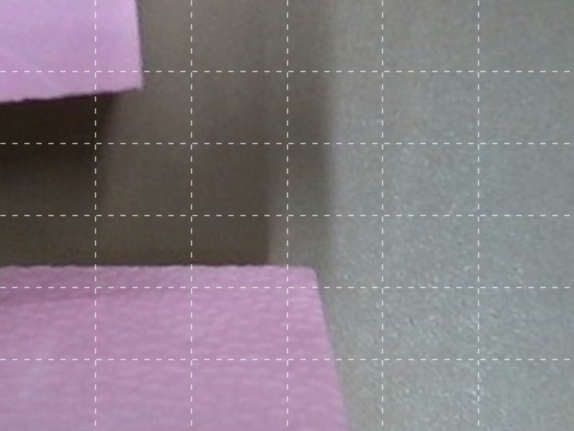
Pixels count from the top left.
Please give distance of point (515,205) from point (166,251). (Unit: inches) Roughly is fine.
3
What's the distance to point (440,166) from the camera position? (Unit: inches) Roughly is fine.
7
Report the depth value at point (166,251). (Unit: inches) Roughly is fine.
7
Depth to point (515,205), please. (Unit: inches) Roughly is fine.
7
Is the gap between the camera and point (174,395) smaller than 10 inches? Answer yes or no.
yes
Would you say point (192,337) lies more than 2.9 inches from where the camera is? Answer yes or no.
yes
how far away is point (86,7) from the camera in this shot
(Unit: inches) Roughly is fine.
4
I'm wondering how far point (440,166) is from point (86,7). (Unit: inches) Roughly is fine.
4
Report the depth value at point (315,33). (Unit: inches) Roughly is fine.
7
